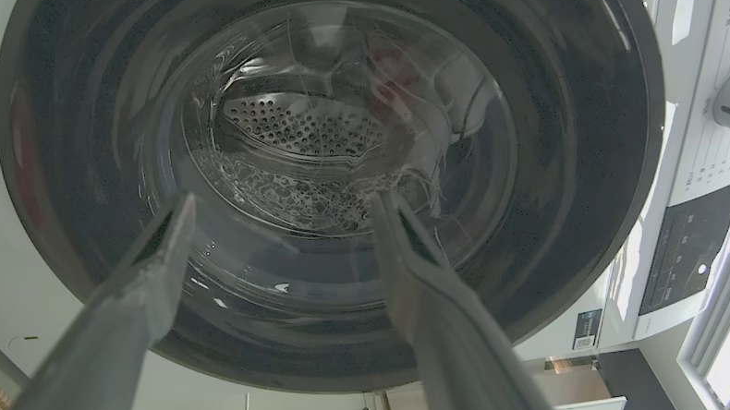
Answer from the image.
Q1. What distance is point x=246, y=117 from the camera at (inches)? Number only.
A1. 14.1

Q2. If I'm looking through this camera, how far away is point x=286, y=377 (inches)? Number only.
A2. 18.4

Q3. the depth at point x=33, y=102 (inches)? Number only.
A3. 10.9

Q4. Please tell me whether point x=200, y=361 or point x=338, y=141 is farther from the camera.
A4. point x=200, y=361

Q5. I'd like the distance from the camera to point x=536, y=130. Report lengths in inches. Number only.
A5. 13.8

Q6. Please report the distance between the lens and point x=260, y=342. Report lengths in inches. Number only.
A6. 18.0

